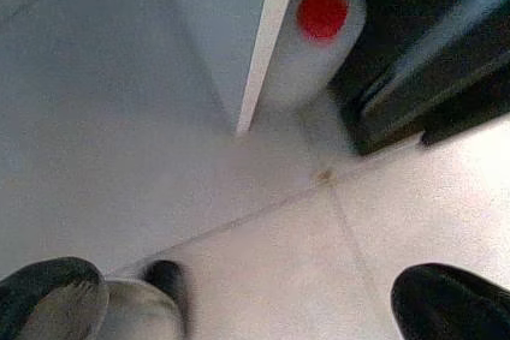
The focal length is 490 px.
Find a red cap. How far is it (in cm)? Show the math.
Position in the image: (319, 17)
Edges: (296, 14), (347, 14)
Span in the image = 347 − 296 = 51 px
Real span ≈ 4.1 cm
Depth = focal length × real span ÷ span in the image = 490 × 4.1 ÷ 51 = 39.4 cm
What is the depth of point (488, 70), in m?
0.343
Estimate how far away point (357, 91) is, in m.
0.549
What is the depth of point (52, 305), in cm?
7.9
